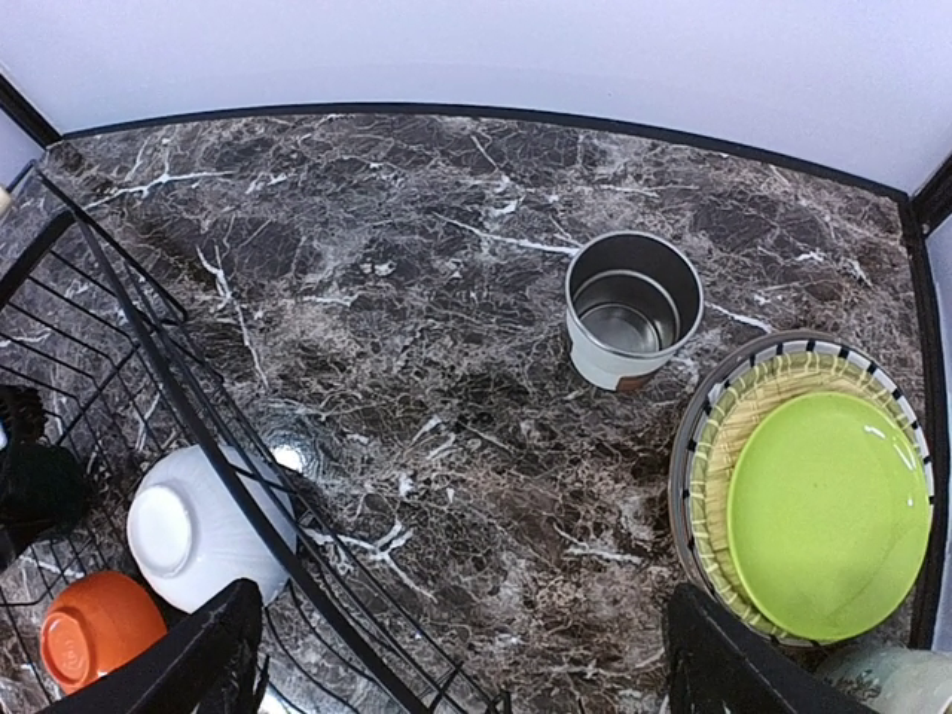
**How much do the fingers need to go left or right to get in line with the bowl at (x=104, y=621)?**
left by 24.0 cm

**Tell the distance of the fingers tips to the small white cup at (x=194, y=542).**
21.2 cm

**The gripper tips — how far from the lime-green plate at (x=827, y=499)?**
26.9 cm

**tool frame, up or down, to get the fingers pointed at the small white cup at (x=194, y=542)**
down

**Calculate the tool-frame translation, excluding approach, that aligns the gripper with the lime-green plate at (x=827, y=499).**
right by 22.0 cm, down by 9.5 cm

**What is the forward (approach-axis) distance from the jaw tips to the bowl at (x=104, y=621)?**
8.8 cm

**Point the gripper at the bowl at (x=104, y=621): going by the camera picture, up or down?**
down

